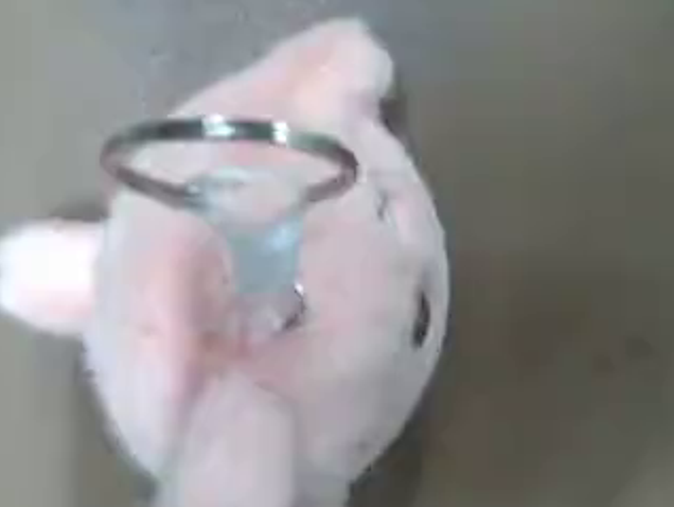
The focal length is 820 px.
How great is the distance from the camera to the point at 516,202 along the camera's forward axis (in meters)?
0.193

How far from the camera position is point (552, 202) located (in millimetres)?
192

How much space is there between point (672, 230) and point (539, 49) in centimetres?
5.2

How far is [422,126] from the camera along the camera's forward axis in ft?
0.628

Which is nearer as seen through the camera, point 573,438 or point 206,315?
point 206,315

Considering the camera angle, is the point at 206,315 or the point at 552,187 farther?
the point at 552,187

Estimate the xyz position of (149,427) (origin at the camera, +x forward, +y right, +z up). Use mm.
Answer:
(125, -29, -27)

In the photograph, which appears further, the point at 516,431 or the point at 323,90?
the point at 516,431

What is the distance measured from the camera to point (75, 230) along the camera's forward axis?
174 mm

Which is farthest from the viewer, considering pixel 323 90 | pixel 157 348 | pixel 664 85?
pixel 664 85

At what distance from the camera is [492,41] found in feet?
0.619

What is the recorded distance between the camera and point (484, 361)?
197mm

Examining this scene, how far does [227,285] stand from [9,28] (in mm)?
105

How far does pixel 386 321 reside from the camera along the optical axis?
13.5 cm

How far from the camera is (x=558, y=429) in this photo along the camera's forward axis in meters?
0.199

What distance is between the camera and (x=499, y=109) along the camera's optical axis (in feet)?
0.624

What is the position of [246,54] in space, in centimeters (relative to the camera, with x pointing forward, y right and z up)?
(19.1, -2.1, 4.5)

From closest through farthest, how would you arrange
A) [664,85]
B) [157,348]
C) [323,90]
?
1. [157,348]
2. [323,90]
3. [664,85]

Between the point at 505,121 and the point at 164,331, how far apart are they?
0.332ft

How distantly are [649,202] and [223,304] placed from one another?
0.368ft

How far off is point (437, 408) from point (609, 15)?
0.098m

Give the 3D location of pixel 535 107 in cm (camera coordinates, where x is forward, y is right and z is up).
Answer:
(19.0, 4.5, 3.3)

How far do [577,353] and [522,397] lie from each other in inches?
0.67
